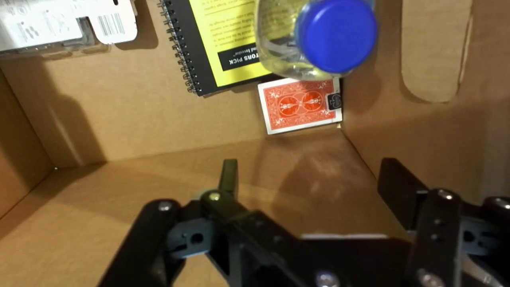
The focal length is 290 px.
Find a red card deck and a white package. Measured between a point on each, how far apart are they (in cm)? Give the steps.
Red card deck: pixel (301, 105), depth ≈ 33.0 cm
White package: pixel (40, 24), depth ≈ 28.8 cm
Difference in the image plane ≈ 27.4 cm
Depth difference = 33.0 − 28.8 = 4.2 cm
Total distance = √(difference in the image plane² + depth difference²) = √(27.4² + 4.2²) = 27.7 cm
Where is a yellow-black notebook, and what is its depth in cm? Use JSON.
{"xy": [227, 48], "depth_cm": 28.5}
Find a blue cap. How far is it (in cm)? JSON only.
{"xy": [337, 35], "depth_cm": 11.1}
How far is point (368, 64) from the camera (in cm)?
23.5
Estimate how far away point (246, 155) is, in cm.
33.6
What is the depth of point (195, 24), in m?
0.285
